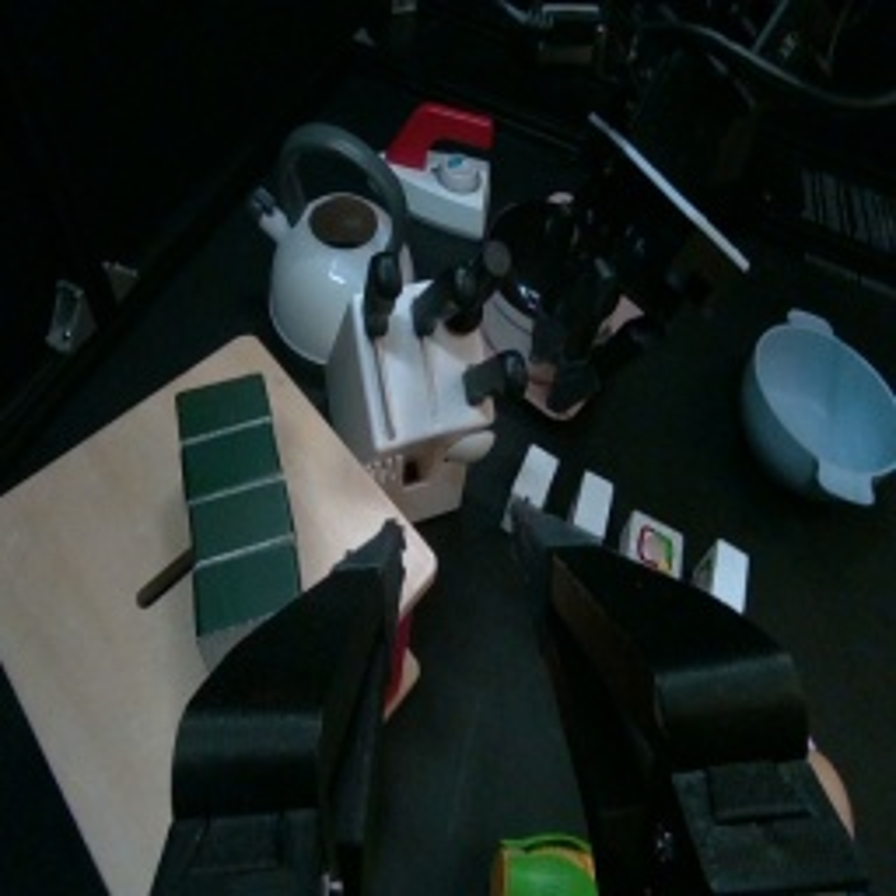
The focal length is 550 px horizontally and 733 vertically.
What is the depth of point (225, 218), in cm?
50.8
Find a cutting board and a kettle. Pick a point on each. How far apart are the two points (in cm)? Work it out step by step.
Cutting board: at (99, 575), depth ~ 23.0 cm
Kettle: at (334, 267), depth ~ 40.8 cm
Gap across the image ~ 15.5 cm
Depth gap = 40.8 - 23.0 = 17.8 cm
Distance = sqrt(gap across the image**2 + depth gap**2) = sqrt(15.5**2 + 17.8**2) = 23.6 cm
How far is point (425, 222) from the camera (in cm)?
54.9
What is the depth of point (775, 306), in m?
0.565
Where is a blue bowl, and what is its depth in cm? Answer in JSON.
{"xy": [824, 386], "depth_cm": 48.7}
